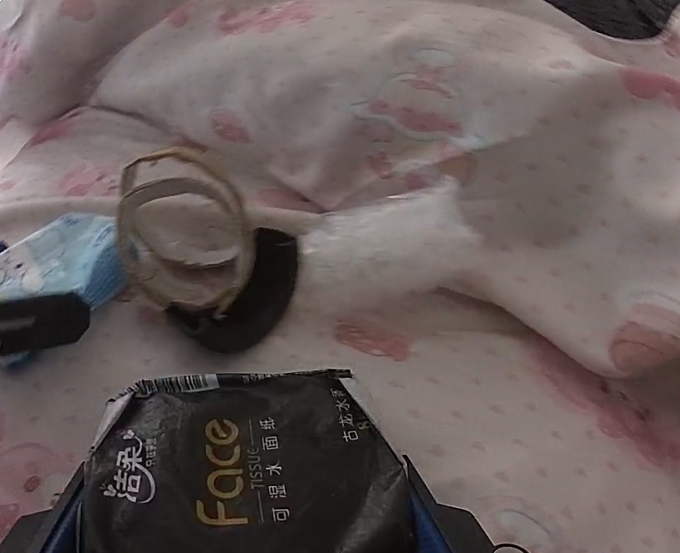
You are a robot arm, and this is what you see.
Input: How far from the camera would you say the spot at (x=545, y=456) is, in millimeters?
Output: 124 millimeters.
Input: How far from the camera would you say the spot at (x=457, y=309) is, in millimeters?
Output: 175 millimeters.
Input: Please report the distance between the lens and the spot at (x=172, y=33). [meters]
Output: 0.261 meters.
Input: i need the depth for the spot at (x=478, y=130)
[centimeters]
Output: 16.4 centimeters.
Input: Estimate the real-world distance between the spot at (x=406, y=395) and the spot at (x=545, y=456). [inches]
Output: 1.9 inches.
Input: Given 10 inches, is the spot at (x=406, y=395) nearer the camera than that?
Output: Yes.
